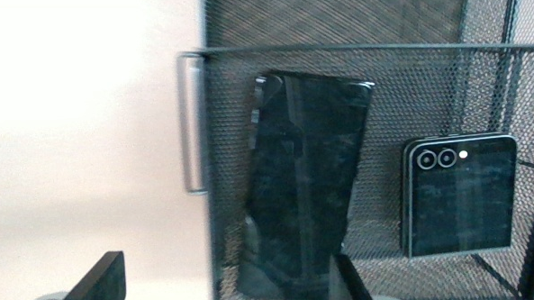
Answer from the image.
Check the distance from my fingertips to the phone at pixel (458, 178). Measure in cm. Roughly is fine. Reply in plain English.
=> Measured from the fingertips, the phone at pixel (458, 178) is 18 centimetres away.
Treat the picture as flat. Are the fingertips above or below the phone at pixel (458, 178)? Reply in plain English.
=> In the picture, the fingertips are below the phone at pixel (458, 178).
